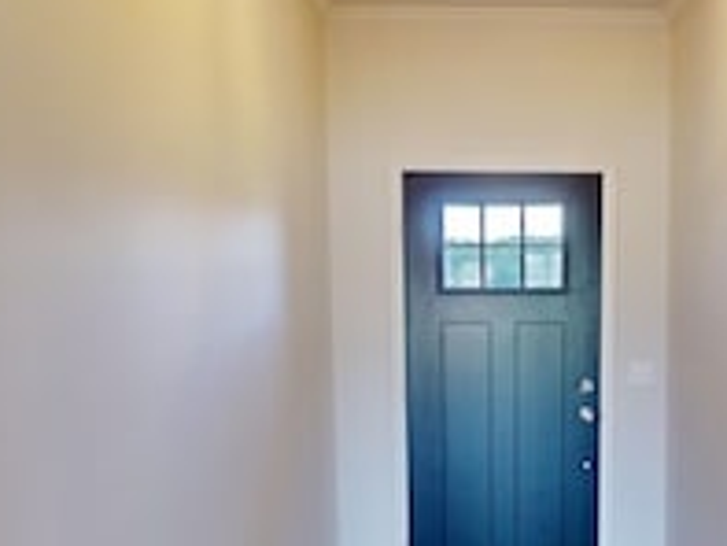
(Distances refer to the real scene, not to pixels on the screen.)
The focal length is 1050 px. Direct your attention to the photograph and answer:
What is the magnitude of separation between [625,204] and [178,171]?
2.58 m

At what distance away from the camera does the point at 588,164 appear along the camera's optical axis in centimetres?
462

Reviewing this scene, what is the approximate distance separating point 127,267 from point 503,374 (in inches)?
109

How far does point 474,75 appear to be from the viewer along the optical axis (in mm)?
4688

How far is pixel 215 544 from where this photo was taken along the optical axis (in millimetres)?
2752

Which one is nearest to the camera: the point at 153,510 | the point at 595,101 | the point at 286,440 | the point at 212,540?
the point at 153,510

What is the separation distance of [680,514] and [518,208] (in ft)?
5.02

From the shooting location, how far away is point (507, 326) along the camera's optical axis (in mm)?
4722

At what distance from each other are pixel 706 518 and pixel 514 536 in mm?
1223

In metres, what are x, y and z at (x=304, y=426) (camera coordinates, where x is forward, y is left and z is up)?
(4.04, 0.20, -0.59)

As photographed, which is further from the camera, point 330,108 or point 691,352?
point 330,108

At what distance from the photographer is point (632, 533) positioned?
4617 millimetres

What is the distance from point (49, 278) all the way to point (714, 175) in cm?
249

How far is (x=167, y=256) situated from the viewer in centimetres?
248

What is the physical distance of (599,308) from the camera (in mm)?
4642

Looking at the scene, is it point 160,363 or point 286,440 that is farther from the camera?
point 286,440

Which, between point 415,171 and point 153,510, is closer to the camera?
point 153,510

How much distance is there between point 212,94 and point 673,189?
2.35m

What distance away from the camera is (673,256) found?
4.45 m

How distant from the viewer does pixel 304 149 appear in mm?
4240

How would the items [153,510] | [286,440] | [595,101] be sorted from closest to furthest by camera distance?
[153,510]
[286,440]
[595,101]

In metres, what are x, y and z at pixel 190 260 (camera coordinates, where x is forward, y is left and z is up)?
(2.65, 0.40, 0.02)

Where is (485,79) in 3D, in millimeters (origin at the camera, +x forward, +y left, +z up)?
(4682, -557, 833)
